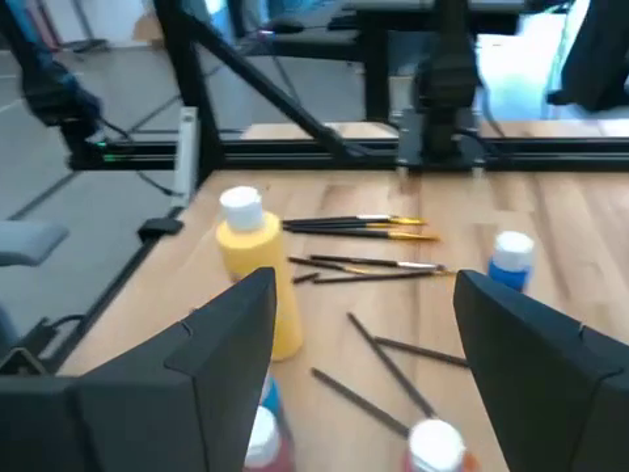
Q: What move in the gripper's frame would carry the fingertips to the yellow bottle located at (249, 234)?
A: 7.1 cm to the left / 5.1 cm down / 19.5 cm forward
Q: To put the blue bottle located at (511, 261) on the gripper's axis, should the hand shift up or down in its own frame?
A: down
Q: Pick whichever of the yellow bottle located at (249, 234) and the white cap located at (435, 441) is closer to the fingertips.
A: the white cap
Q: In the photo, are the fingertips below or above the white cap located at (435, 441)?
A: above
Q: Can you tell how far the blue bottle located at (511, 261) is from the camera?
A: 33.5 cm
